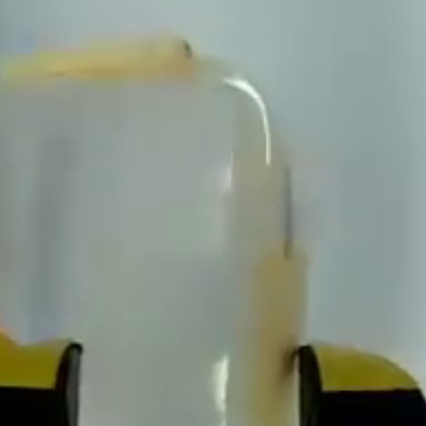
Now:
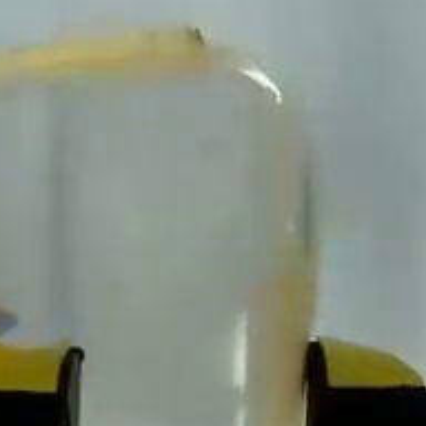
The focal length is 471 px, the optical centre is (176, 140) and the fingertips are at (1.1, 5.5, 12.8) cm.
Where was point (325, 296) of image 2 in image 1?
[312, 300]
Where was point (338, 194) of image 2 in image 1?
[321, 201]
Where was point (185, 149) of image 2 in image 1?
[175, 152]
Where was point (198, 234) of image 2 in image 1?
[188, 235]
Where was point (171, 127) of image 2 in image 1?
[162, 131]
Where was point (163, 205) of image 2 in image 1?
[154, 205]
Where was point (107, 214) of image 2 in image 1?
[100, 213]
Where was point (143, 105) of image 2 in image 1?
[135, 109]
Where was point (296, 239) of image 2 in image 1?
[279, 244]
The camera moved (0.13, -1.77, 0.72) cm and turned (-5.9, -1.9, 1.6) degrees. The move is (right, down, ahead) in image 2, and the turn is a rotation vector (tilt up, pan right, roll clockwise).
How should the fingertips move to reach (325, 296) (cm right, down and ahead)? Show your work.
Same point in image 1: (312, 300)
Lens distortion: large, but it has little effect on this depth
Corrected for the turn = (312, 300) rotated by (5.9, 1.9, -1.6) degrees = (329, 245)
Shift in y = 245 - 296 = -51 px
Pixels from centre = 245 - 140 = 105 px
Depth = (focal length * move down - pixels from centre * move ahead) / shift = (471 * (-1.77) - 105 * 0.72) / (-51) = (-833.67 - 75.6) / (-51) = -909.27 / (-51) = 17.8 cm
Right of the camera ~ 6.0 cm
Down from the camera ~ 6.3 cm
From the fingertips = (right, down, depth) - fingertips = (6.0, 6.3, 17.8) - (1.1, 5.5, 12.8) = (4.9, 0.8, 5.0) cm
Is that point where the fingertips would close? no
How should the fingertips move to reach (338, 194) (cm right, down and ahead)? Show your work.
Same point in image 1: (321, 201)
Lens distortion: small
Corrected for the turn = (321, 201) rotated by (5.9, 1.9, -1.6) degrees = (338, 148)
Shift in y = 148 - 194 = -46 px
Pixels from centre = 148 - 140 = 8 px
Depth = (focal length * move down - pixels from centre * move ahead) / shift = (471 * (-1.77) - 8 * 0.72) / (-46) = (-833.67 - 5.76) / (-46) = -839.43 / (-46) = 18.2 cm
Right of the camera ~ 6.6 cm
Down from the camera ~ 2.2 cm
From the fingertips = (right, down, depth) - fingertips = (6.6, 2.2, 18.2) - (1.1, 5.5, 12.8) = (5.5, -3.3, 5.4) cm
Is that point where the fingertips would close? no
